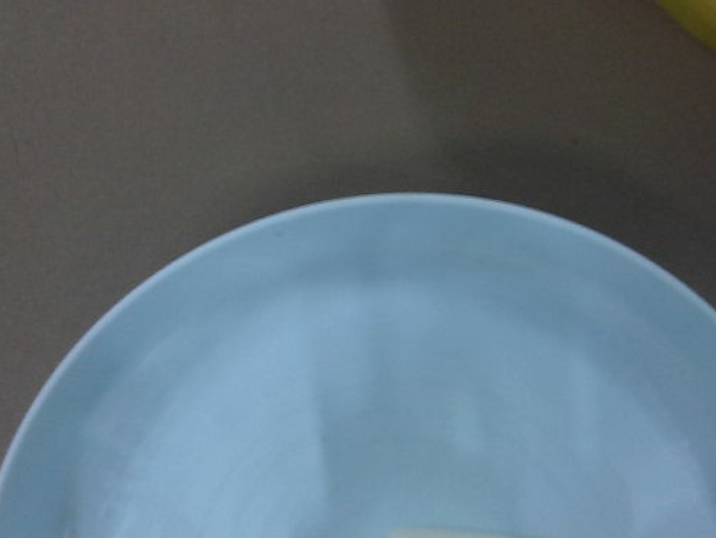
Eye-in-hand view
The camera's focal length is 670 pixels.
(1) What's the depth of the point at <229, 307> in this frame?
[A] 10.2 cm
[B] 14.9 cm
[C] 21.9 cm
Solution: B
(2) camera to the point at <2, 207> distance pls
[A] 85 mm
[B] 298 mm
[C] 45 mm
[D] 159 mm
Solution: D
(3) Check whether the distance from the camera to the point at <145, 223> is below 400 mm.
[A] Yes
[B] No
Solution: A
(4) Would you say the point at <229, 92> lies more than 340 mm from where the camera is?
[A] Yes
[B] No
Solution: B
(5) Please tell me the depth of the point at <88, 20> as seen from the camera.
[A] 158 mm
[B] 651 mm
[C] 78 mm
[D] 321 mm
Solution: A
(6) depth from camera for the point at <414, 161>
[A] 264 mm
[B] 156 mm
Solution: B
